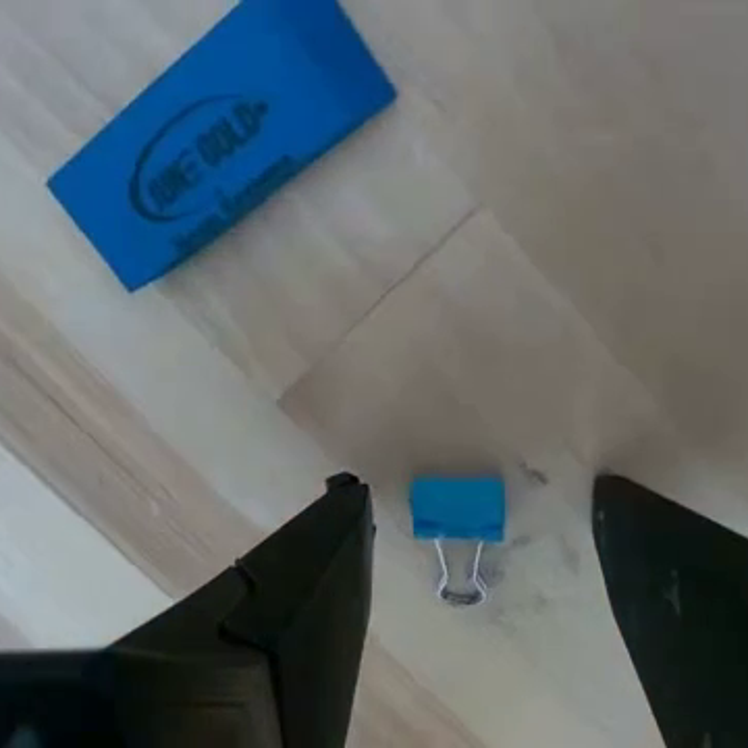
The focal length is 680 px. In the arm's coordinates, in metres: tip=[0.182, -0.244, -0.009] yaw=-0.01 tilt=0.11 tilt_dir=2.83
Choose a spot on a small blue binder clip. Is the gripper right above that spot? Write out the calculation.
Small blue binder clip: pixel (458, 512)
Going straight down, the gripper lands at: (481, 498)
Gap right in the image ≈ -0.003 m
Gap up in the image ≈ -0.003 m
Image right, in the arm's axes = (cos(yaw), sin(yaw)) = (cos(-0.01), sin(-0.01)) = (1.000, -0.010)
Image up, in the arm's axes = (-sin(yaw), cos(yaw)) = (0.010, 1.000)
Move = gap right × image right + gap up × image up = -0.003 × (1.000, -0.010) + (-0.003) × (0.010, 1.000) = (-0.003, -0.003) m
Goal = tip + move = (0.182, -0.244) + (-0.003, -0.003) = (0.179, -0.247) m
Length of the move = √((-0.003)² + (-0.003)²) = 0.004 m
Lined up (within 0.02 m)? 0.004 < 0.02, so yes
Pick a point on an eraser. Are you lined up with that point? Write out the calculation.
Eraser: pixel (225, 142)
Going straight down, the gripper lands at: (481, 498)
Gap right in the image ≈ -0.037 m
Gap up in the image ≈ 0.055 m
Image right, in the arm's axes = (cos(yaw), sin(yaw)) = (cos(-0.01), sin(-0.01)) = (1.000, -0.010)
Image up, in the arm's axes = (-sin(yaw), cos(yaw)) = (0.010, 1.000)
Move = gap right × image right + gap up × image up = -0.037 × (1.000, -0.010) + 0.055 × (0.010, 1.000) = (-0.036, 0.055) m
Goal = tip + move = (0.182, -0.244) + (-0.036, 0.055) = (0.146, -0.189) m
Length of the move = √((-0.036)² + 0.055²) = 0.066 m
Lined up (within 0.02 m)? 0.066 ≥ 0.02, so no
